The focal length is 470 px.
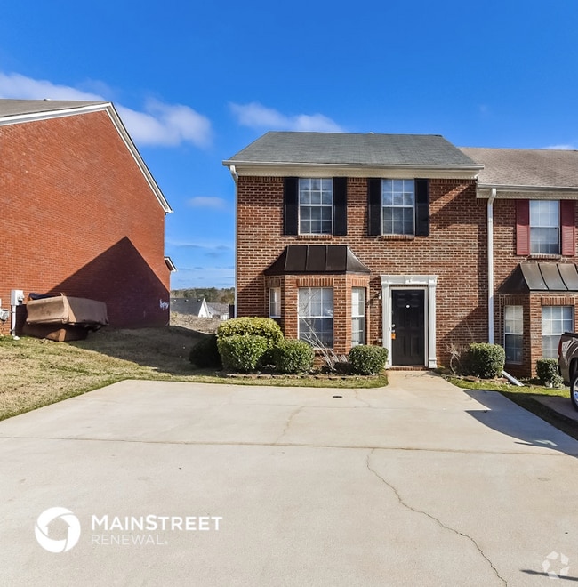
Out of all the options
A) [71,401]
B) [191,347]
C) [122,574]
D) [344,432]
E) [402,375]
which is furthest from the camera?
[191,347]

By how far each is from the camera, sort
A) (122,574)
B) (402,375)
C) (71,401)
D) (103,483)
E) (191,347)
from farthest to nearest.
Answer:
(191,347), (402,375), (71,401), (103,483), (122,574)

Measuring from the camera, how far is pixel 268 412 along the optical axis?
7703mm

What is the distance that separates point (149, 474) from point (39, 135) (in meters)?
14.9

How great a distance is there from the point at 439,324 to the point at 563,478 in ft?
27.1

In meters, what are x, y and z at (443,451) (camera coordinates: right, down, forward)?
(1.86, 1.91, 5.71)

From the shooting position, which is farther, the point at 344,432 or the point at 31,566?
the point at 344,432

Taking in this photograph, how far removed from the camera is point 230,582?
2.97 metres

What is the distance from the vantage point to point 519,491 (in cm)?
448

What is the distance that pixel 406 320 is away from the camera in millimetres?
13000

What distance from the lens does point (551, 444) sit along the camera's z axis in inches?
241

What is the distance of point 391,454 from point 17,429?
195 inches

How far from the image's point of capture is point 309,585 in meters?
2.95

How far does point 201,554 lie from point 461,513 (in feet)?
7.11

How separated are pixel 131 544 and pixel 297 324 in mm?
8954

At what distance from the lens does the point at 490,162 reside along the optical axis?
48.8ft

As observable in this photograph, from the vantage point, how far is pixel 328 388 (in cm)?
1016

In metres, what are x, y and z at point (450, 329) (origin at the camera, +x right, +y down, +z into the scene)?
(4.43, 0.99, 12.98)

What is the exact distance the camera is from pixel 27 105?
56.5ft

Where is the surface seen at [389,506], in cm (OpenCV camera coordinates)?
(87, 184, 409)

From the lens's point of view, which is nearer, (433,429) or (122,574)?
(122,574)

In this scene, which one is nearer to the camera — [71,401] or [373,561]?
[373,561]

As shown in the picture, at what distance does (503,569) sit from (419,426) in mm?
3854
